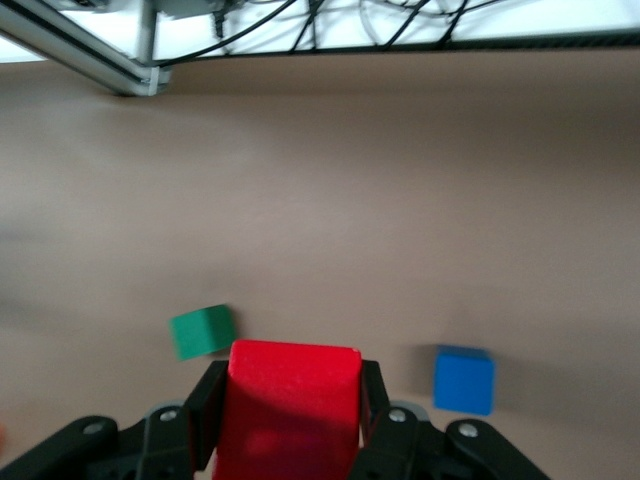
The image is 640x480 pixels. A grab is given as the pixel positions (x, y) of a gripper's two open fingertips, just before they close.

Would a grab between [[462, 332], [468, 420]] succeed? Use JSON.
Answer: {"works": true}

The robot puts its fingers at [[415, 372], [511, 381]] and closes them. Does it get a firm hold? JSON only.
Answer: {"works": true}

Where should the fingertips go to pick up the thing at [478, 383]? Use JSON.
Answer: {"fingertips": [[423, 370], [502, 381]]}

